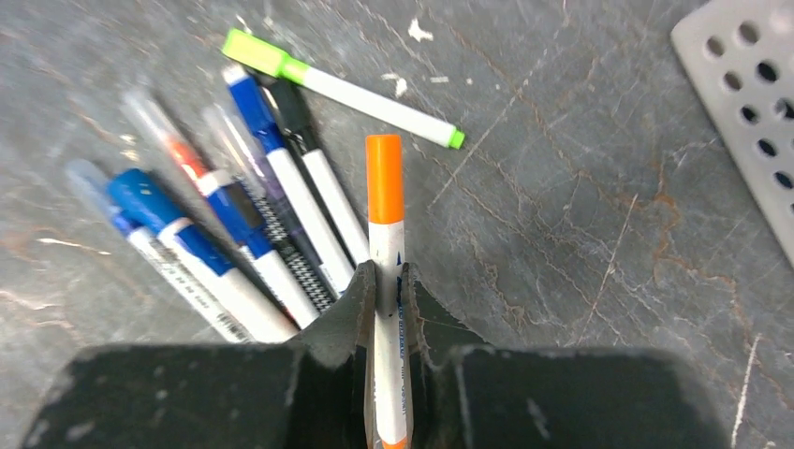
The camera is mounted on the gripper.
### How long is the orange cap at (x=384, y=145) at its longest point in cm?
3.0 centimeters.

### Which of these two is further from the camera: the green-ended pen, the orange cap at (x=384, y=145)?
The green-ended pen.

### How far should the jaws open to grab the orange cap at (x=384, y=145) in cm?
1.2 centimeters.

